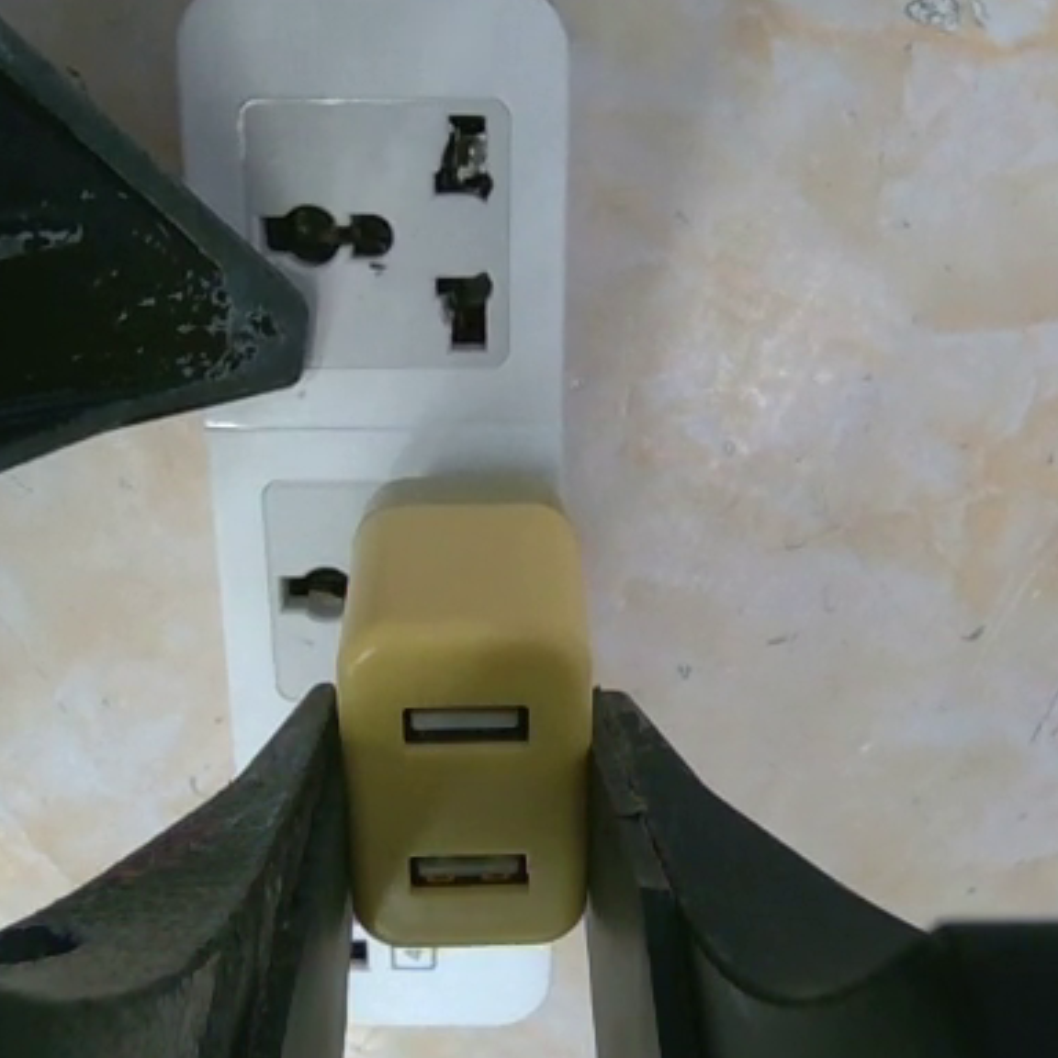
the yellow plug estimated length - 0.049 m
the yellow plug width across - 0.025 m
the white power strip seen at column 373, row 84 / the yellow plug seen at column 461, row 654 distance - 0.073 m
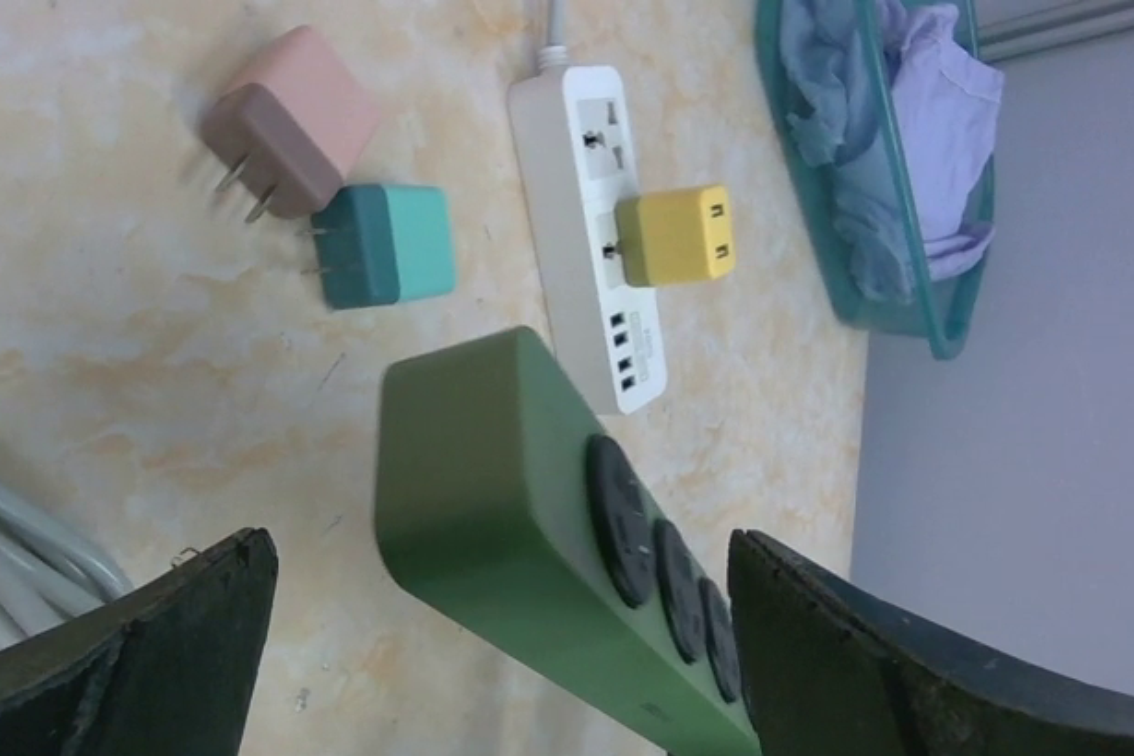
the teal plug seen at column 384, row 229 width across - 0.050 m
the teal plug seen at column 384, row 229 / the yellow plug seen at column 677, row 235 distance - 0.144 m
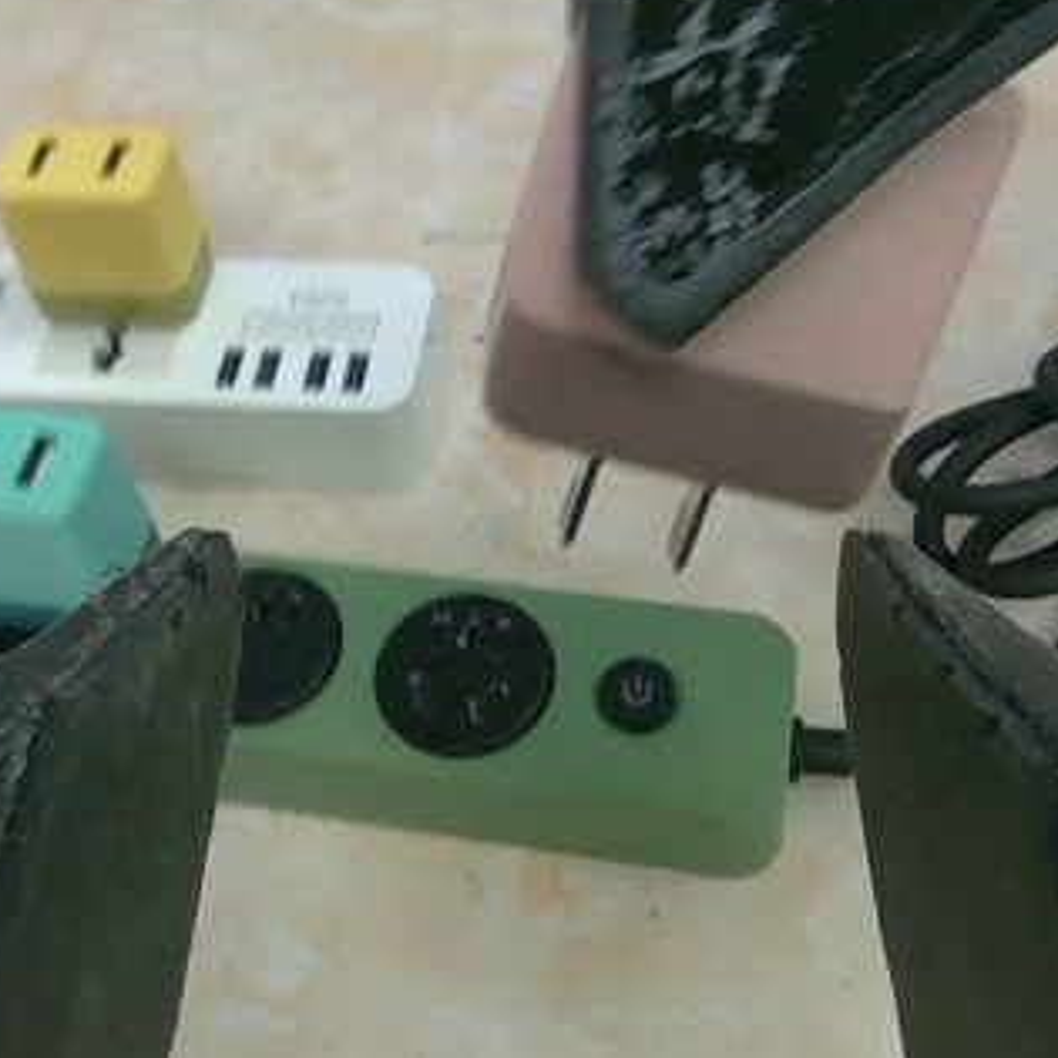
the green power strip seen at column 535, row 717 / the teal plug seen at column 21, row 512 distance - 0.106 m
